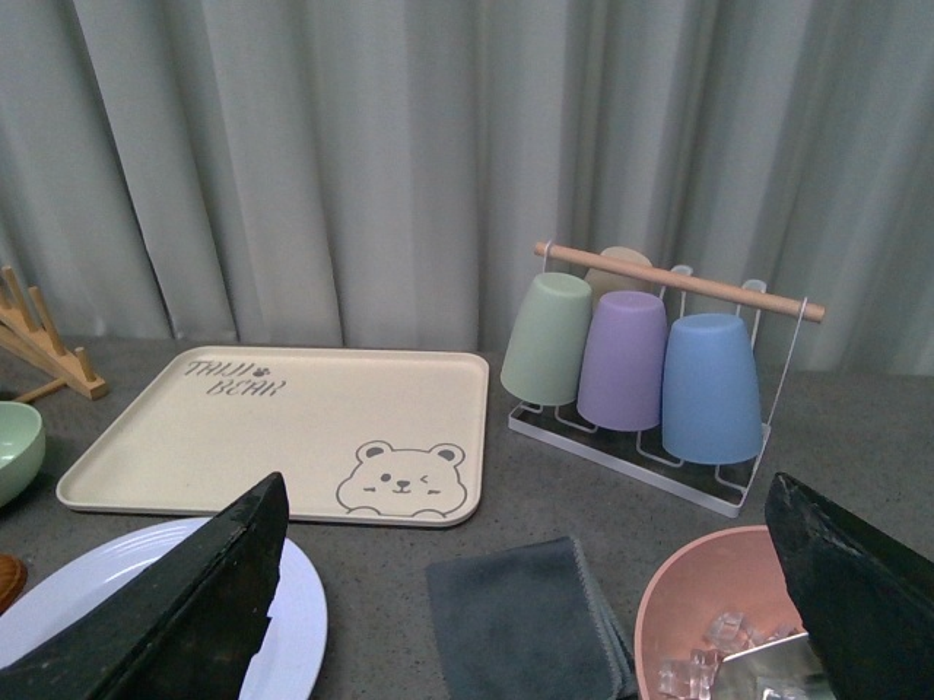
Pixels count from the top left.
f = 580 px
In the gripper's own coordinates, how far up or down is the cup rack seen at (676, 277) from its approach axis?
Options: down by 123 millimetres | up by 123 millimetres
down by 123 millimetres
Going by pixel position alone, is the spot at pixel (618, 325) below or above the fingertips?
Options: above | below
above
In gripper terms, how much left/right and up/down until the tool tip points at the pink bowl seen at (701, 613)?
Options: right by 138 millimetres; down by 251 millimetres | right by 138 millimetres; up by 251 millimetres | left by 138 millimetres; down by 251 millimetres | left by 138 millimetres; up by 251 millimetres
right by 138 millimetres; down by 251 millimetres
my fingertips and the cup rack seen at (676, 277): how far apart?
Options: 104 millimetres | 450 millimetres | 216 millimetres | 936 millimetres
450 millimetres
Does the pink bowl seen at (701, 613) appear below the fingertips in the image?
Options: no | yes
yes
